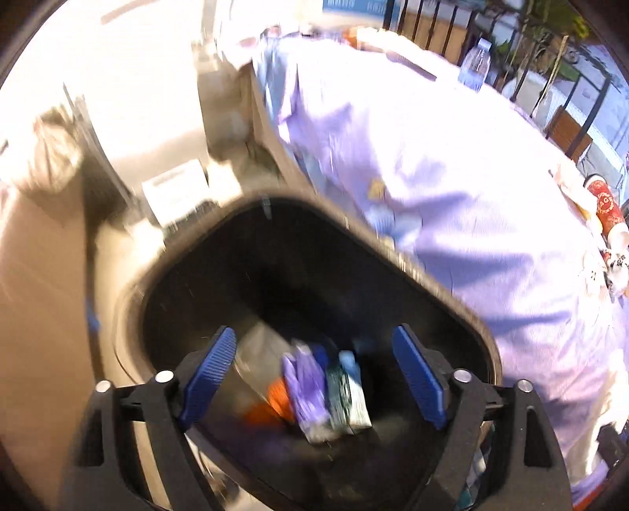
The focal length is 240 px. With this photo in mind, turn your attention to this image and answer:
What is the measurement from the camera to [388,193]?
0.971ft

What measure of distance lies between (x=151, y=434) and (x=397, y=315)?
23.9cm

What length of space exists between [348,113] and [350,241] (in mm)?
234

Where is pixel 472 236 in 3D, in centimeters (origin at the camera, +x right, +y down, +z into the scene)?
(16.1, -2.8, 20.9)

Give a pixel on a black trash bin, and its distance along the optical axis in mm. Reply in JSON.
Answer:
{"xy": [189, 252], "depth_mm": 190}

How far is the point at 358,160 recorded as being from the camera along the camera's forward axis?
0.32 meters

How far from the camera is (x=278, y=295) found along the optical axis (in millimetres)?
387

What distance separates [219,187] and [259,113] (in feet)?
1.31

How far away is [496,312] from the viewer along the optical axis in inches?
7.42

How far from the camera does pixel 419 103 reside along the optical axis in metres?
0.27

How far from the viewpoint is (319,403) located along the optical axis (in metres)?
0.33

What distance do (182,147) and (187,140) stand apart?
0.112 feet

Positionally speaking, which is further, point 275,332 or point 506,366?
point 275,332

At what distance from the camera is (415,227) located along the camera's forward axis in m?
0.27

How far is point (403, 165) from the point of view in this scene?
10.61 inches

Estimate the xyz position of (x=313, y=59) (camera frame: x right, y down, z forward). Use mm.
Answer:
(-4, -429, 372)

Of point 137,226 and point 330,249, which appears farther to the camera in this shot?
point 137,226

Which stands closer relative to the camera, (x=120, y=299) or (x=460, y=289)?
(x=460, y=289)
